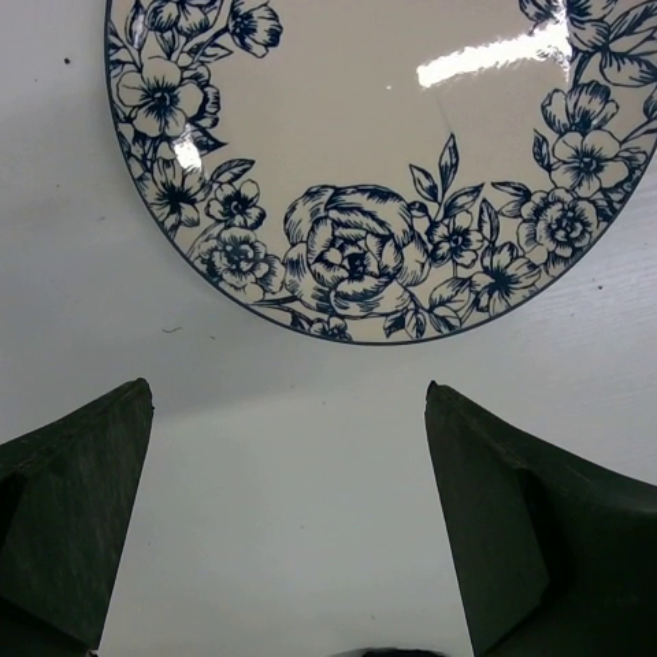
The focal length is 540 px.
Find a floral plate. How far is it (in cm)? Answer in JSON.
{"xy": [381, 171], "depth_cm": 23.1}
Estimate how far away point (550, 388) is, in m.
0.278
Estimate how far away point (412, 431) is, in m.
0.291
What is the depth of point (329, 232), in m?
0.239
